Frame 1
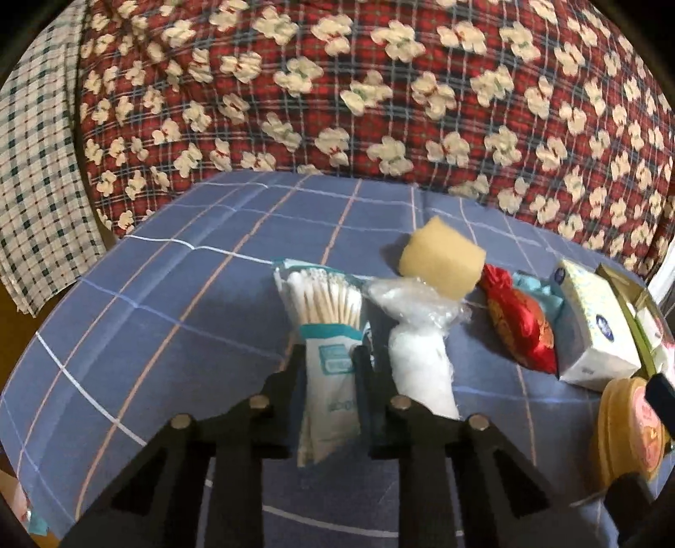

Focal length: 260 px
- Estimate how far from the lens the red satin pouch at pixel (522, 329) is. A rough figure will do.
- It's 13 cm away.
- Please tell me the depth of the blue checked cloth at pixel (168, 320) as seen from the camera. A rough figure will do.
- Roughly 17 cm from the viewpoint.
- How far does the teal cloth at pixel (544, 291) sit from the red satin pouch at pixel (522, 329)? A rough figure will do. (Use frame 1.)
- Looks like 11 cm.
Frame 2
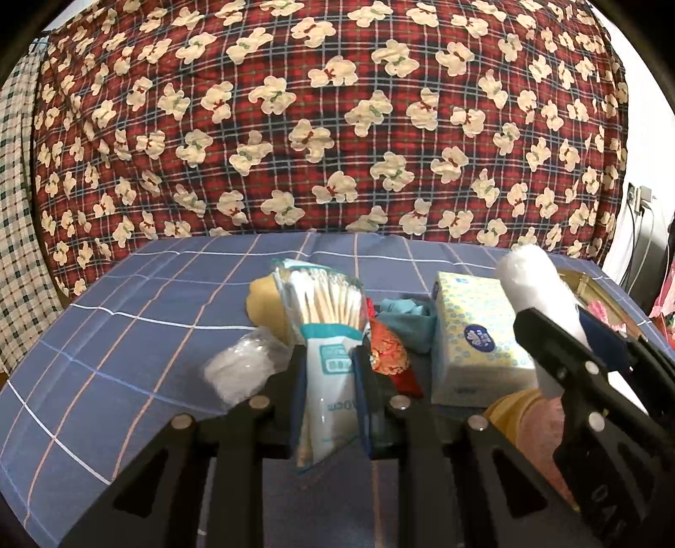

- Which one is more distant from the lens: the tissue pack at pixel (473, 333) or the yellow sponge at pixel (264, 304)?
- The yellow sponge, by depth.
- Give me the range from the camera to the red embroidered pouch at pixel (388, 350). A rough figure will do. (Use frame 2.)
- It's roughly 18 cm from the lens.
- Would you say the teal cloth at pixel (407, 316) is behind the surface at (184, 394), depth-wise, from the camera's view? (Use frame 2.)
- yes
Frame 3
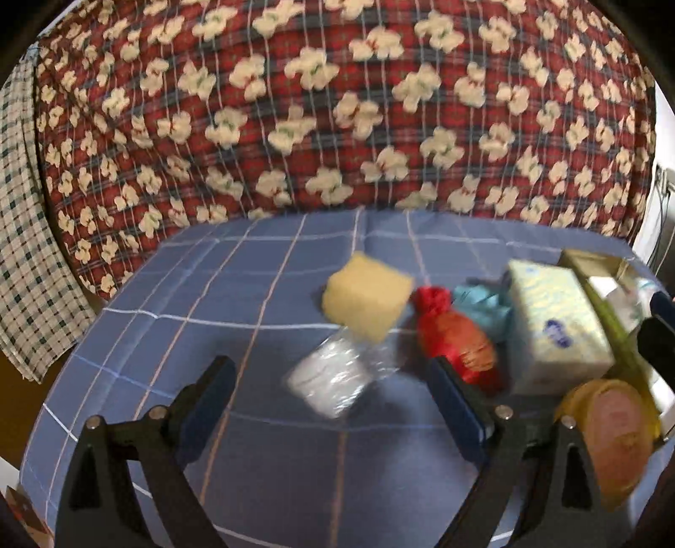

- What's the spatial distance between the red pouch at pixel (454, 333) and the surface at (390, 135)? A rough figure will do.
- 32 cm
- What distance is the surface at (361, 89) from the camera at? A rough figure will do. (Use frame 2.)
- It's roughly 31 cm from the lens.
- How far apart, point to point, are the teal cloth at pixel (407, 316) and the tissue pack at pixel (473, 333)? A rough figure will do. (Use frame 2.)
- I get 7 cm.
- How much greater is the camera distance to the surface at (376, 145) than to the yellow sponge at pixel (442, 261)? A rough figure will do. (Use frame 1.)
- The gap is 18 cm.
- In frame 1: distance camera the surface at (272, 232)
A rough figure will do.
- About 27 cm from the camera.
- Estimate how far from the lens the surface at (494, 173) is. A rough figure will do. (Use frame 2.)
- Depth: 39 cm.
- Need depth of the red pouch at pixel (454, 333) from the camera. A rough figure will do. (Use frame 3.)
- Around 17 cm.
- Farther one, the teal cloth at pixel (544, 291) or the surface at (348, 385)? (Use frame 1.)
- The teal cloth at pixel (544, 291) is farther.
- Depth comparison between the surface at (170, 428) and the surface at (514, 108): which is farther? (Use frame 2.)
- The surface at (514, 108) is deeper.
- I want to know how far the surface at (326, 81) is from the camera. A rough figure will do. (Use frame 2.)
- I'd estimate 30 cm.
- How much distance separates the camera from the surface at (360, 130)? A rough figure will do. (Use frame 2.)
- It's about 35 cm away.
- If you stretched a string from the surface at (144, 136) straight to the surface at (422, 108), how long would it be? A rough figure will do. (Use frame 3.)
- Around 48 cm, point to point.
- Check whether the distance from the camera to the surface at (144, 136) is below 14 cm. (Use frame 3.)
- no
